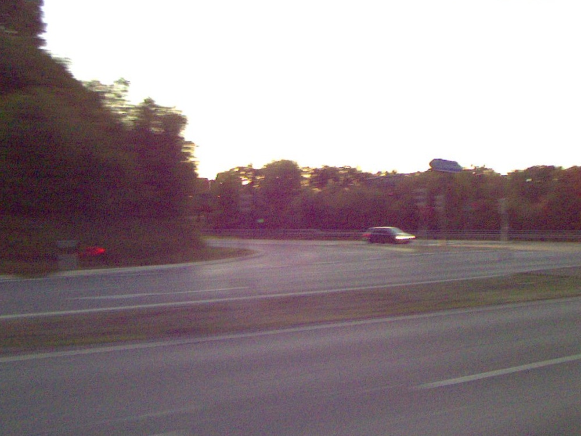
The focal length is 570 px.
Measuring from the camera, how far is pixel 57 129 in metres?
23.1

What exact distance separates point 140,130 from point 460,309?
76.5ft

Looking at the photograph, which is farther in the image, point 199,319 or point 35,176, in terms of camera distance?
point 35,176

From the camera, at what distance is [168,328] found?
10032mm

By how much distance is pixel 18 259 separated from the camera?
20.8 meters

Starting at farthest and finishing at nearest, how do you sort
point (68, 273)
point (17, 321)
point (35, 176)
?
1. point (35, 176)
2. point (68, 273)
3. point (17, 321)

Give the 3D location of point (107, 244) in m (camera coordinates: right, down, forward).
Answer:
(-7.88, 1.09, 24.65)

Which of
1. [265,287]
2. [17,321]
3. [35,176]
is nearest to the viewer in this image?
[17,321]

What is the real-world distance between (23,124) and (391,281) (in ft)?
50.5

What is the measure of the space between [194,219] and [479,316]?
25.6m

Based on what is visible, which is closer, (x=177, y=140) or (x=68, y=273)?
(x=68, y=273)

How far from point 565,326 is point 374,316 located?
3347 mm

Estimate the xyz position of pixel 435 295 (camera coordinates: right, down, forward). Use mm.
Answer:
(3766, 1950, 14829)

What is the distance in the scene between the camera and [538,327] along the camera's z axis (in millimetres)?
9499

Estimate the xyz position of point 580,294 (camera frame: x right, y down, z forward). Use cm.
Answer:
(728, 184, 1430)

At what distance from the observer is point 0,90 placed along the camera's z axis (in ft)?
92.2

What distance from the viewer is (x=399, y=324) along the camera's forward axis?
9.98 metres

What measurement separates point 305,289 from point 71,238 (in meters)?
12.2

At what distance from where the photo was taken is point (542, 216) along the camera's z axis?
62670 mm

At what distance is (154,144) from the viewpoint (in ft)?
101

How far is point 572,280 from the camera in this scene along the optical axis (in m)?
17.3

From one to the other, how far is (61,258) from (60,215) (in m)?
2.81

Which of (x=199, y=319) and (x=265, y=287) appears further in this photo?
(x=265, y=287)
